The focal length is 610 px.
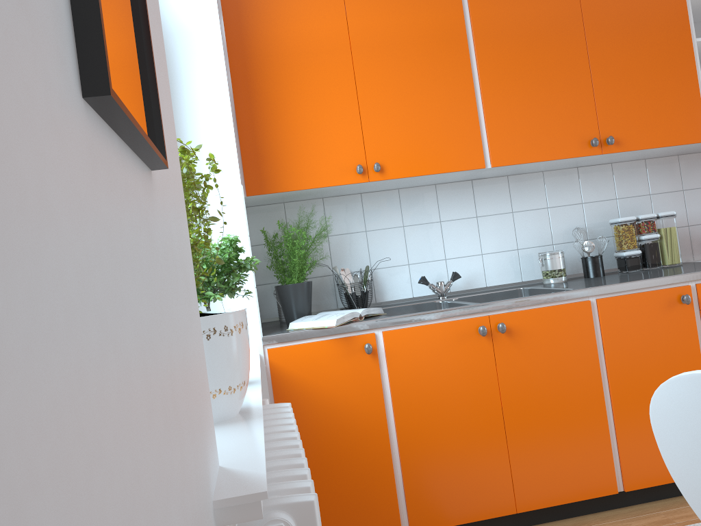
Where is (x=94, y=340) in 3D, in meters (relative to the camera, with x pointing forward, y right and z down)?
(0.32, -0.13, 0.04)

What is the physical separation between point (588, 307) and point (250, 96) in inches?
62.5

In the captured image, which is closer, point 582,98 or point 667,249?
point 582,98

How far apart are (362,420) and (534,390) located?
67 centimetres

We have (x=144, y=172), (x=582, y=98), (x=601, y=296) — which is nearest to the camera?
(x=144, y=172)

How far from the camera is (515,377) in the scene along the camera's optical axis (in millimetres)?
2286

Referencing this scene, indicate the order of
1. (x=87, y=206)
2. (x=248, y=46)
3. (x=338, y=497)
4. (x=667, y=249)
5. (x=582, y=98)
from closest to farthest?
(x=87, y=206) < (x=338, y=497) < (x=248, y=46) < (x=582, y=98) < (x=667, y=249)

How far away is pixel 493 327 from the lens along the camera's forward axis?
2.28m

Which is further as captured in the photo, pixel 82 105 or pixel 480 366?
pixel 480 366

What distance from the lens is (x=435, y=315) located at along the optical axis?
2.26 metres

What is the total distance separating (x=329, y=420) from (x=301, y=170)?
3.33 feet

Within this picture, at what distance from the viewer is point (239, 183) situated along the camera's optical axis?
219cm

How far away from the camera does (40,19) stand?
0.30 meters

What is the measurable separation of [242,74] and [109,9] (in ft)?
7.09

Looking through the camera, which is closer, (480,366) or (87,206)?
(87,206)

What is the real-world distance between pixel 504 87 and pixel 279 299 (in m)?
1.35

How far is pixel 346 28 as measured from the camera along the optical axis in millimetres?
2576

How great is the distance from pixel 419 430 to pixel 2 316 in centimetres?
216

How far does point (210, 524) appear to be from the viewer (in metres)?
0.70

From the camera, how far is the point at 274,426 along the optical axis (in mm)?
1427

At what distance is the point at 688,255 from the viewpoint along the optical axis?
313 centimetres

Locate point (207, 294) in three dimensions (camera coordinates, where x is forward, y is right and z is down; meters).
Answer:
(1.48, -0.30, 0.09)

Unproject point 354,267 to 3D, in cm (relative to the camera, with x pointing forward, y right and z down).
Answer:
(291, 11, 5)
